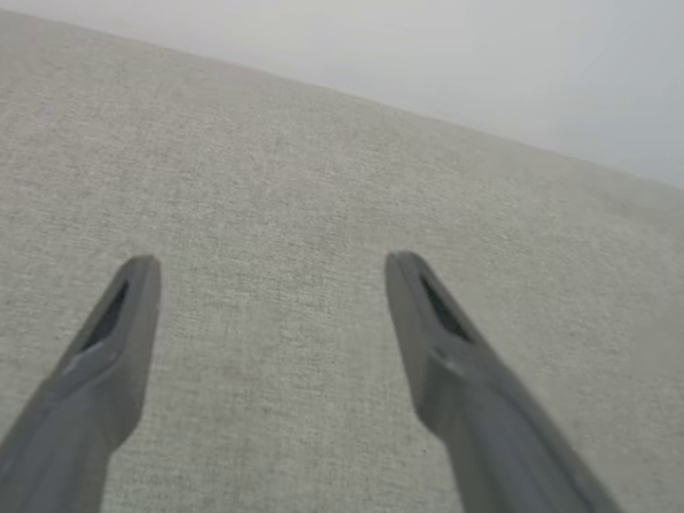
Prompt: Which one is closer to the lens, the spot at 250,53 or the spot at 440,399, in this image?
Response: The spot at 440,399 is closest.

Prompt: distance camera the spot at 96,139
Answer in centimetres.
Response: Somewhere near 26.3 cm.

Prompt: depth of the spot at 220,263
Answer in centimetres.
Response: 22.8 cm or so.

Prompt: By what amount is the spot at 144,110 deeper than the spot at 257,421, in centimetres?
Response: Estimated 10.3 cm.

